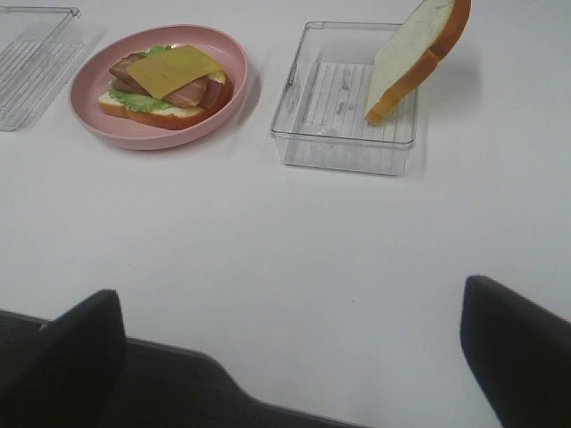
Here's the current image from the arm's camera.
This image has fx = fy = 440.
(1) Gripper shoves the yellow cheese square sideways, camera view: which way does it go, left or right? Return JSON.
Solution: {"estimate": "left"}
(2) Swinging the camera to the right, is the yellow cheese square lost from view later or earlier than the middle of the current shot? Return JSON.
Solution: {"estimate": "earlier"}
